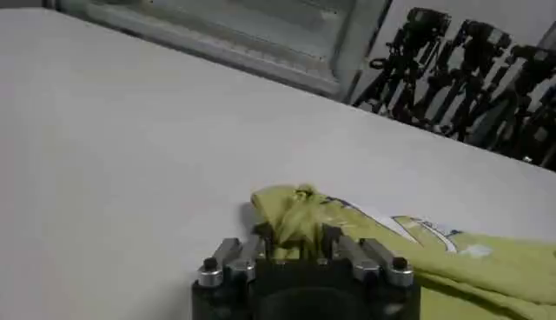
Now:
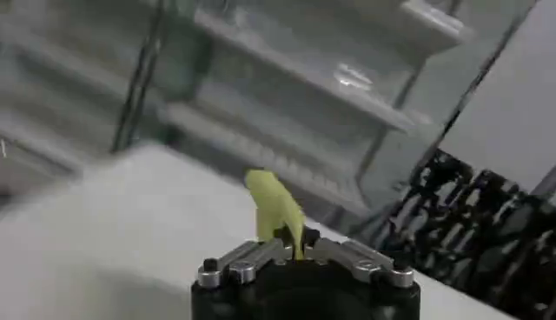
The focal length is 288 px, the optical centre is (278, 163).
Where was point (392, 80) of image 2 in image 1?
out of view
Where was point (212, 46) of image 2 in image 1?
out of view
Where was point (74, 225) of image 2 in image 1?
out of view
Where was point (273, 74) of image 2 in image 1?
out of view
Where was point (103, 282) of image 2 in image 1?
out of view
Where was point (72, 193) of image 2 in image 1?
out of view
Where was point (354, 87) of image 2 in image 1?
out of view
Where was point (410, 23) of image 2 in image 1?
out of view
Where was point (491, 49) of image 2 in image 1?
out of view
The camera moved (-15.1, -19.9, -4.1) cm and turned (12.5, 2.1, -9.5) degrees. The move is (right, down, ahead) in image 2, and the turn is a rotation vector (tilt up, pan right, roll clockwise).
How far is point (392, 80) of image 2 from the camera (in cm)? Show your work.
Match in image 1: out of view, so can't triangulate
Depth by eye: about 139.7 cm
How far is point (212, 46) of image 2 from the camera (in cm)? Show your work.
Match in image 1: out of view, so can't triangulate
Depth by eye: about 133.7 cm
